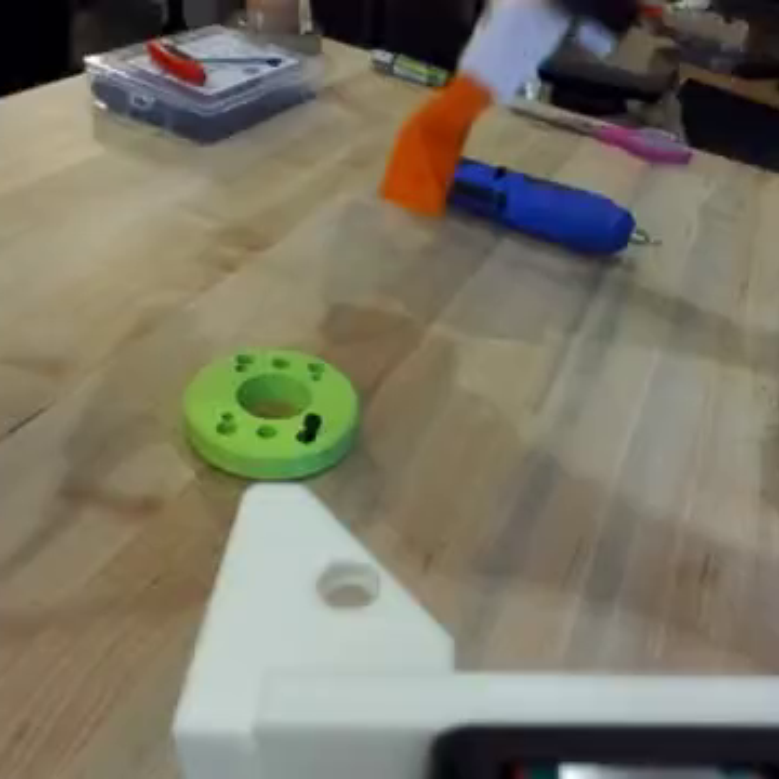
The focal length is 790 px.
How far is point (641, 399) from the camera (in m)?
0.498
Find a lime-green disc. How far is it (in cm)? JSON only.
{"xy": [275, 412], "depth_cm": 42.1}
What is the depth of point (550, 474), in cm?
42.6
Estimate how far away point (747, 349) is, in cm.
57.2
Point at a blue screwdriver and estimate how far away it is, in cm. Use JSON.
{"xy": [544, 210], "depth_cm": 62.6}
